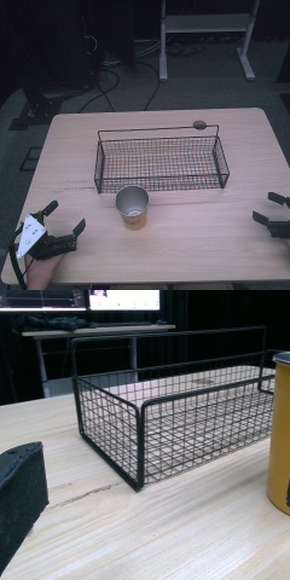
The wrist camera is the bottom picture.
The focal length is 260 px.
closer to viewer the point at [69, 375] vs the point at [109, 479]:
The point at [109, 479].
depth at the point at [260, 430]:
34 centimetres.
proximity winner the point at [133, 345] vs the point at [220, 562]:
The point at [220, 562].
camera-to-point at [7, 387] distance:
143 centimetres.
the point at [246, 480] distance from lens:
24 centimetres.
